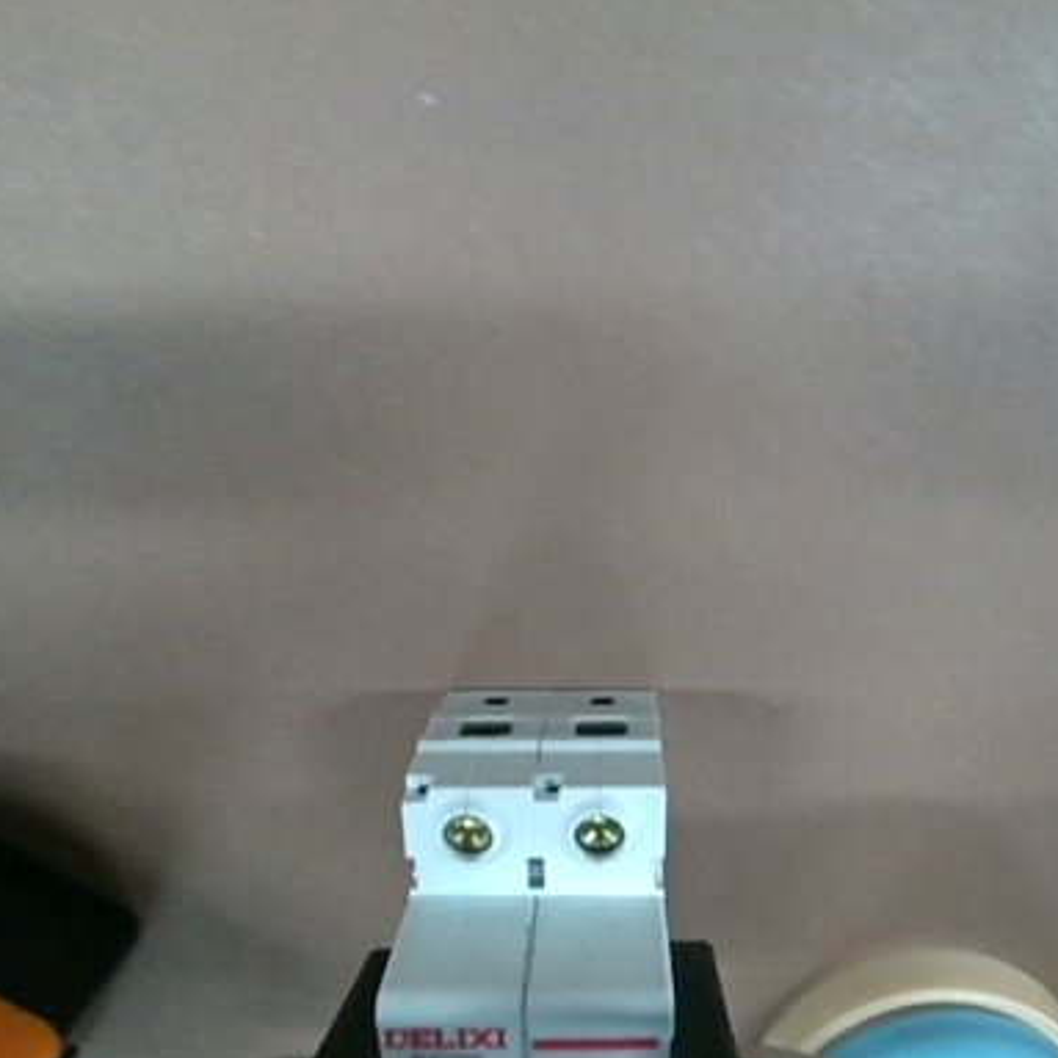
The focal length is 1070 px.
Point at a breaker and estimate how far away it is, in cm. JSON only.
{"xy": [526, 1009], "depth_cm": 12.7}
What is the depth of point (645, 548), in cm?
17.6
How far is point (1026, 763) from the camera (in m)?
0.187
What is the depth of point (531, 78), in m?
0.156
